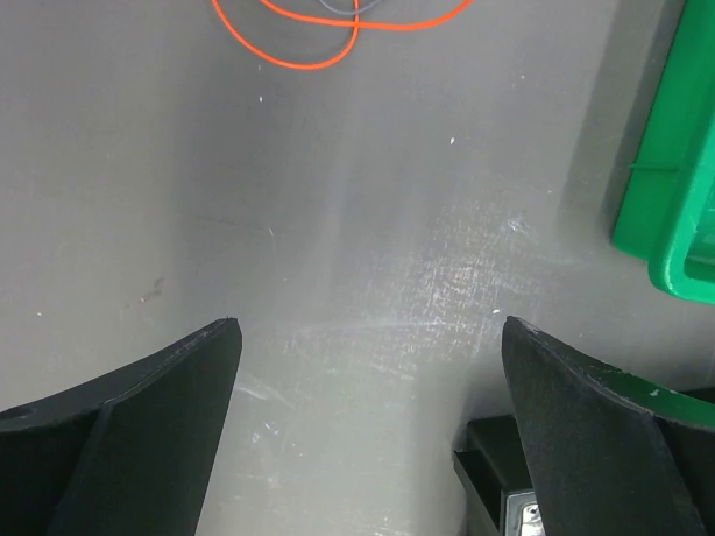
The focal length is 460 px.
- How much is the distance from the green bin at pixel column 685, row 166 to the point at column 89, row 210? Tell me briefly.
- Roughly 0.298 m.
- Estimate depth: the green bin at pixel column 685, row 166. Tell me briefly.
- Its depth is about 0.214 m.
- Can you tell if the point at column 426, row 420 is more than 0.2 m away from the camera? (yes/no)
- Yes.
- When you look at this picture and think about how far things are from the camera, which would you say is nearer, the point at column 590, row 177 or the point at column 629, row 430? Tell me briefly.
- The point at column 629, row 430 sits closer.
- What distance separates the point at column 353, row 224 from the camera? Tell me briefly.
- Depth: 0.255 m.
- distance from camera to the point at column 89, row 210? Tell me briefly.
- About 0.236 m.
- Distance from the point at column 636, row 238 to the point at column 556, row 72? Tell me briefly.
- Just about 0.103 m.
